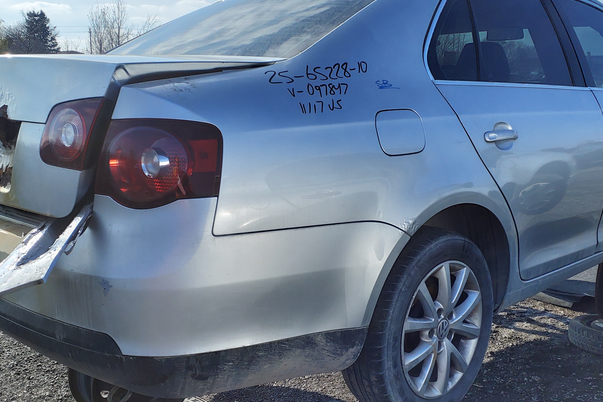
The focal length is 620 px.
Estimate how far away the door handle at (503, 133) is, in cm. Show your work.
Endpoints: (484, 135), (517, 133)
True size ~ 10.5 cm
Apparent size = sqrt((517 - 484)**2 + (135 - 133)**2) = 33 px
Distance from the camera = focal length * true size / apparent size = 620 * 10.5 / 33 = 197.3 cm
